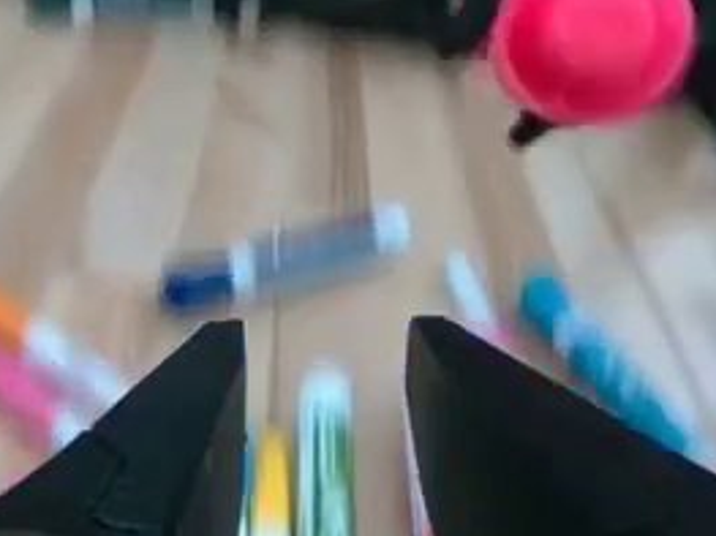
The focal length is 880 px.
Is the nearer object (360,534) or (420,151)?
(360,534)

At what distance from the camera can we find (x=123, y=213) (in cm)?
37.9

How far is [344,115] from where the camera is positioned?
0.502 m

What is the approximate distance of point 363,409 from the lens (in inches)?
12.58

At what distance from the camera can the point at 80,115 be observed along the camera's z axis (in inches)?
17.21

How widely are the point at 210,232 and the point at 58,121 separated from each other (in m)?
0.115

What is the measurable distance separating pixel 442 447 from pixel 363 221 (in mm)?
326

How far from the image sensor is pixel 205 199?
0.404m

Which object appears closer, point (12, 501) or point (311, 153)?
point (12, 501)

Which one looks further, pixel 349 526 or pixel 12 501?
pixel 349 526

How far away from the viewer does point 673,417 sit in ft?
1.094

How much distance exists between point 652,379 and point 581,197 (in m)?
0.139

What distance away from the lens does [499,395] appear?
3.38 inches

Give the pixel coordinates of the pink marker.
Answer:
(592, 23)

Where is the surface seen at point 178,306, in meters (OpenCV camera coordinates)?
(-0.069, 0.014, 0.332)

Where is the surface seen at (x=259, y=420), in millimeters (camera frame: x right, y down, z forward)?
(-34, 52, 304)

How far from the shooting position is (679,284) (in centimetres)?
44.0

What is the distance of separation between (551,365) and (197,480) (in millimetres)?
311
